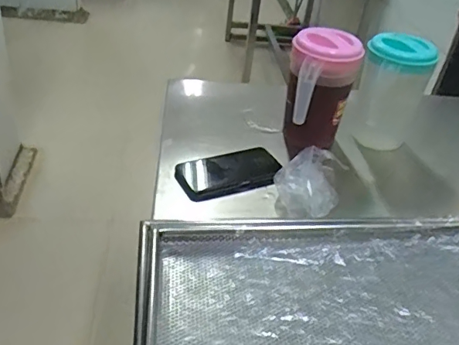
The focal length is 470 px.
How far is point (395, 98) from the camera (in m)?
0.752
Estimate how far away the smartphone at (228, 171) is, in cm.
73.6
